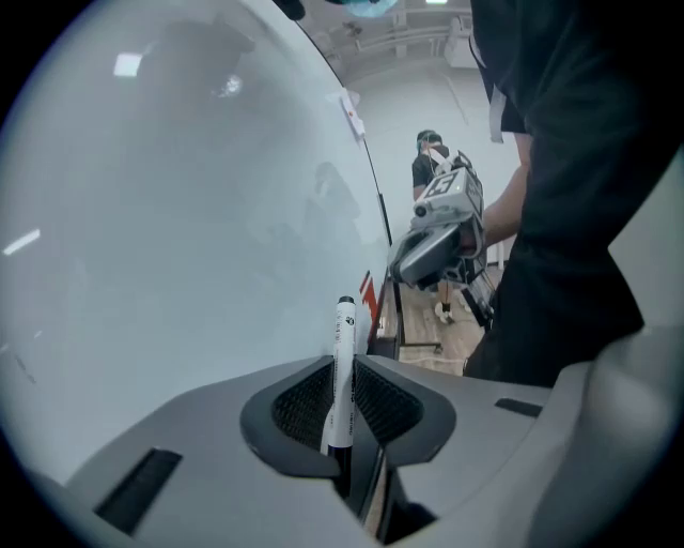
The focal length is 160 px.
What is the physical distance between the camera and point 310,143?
0.185 metres

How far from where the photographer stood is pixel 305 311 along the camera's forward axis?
0.461ft

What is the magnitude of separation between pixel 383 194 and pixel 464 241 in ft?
7.096

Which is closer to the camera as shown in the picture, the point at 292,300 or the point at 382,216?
the point at 292,300

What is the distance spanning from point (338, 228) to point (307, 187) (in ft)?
0.270

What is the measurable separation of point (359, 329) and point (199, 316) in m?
0.224

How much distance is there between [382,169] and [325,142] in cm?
212.2

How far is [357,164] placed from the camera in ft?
1.489

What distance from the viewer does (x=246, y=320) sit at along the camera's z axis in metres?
0.086

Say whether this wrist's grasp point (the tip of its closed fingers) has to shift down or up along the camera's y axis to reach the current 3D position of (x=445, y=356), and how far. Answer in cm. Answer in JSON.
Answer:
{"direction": "down", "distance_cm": 54.7}

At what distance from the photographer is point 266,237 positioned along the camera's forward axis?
4.29 inches

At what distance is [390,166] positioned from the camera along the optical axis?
1.855 m

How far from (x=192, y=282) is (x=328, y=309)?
13.7 cm

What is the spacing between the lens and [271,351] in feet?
0.325

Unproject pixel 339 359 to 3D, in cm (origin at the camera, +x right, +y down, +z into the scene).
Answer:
(-0.2, 6.1, 10.9)

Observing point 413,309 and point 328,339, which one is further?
point 413,309

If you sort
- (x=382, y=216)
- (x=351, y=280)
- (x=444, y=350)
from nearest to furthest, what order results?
(x=351, y=280) < (x=382, y=216) < (x=444, y=350)

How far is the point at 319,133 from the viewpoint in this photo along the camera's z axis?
0.218 meters

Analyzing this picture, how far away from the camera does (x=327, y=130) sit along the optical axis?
25.9cm

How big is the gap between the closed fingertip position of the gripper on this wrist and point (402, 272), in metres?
0.098

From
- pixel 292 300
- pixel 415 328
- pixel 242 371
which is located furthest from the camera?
pixel 415 328

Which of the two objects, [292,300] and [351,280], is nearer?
[292,300]

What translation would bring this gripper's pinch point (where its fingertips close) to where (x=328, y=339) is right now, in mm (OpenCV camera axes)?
(-23, 17, 60)

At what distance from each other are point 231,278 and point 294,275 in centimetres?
5.8

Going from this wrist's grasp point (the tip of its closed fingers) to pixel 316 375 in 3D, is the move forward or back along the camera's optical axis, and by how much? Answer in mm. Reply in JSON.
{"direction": "back", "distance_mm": 25}

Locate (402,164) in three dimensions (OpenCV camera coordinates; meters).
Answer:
(0.793, -1.460, 1.800)

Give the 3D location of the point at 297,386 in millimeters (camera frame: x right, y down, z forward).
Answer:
(-22, 55, 69)
